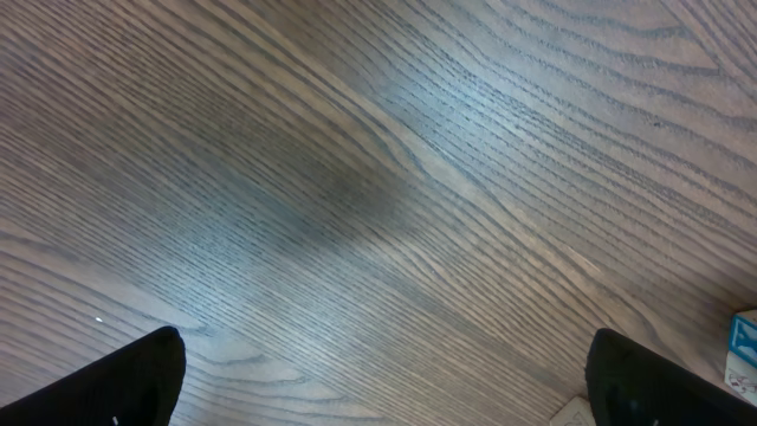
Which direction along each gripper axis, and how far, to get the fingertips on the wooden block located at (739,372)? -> 24.3 cm right, 13.7 cm down, 11.4 cm forward
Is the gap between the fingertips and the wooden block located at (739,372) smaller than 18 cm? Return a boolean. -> false
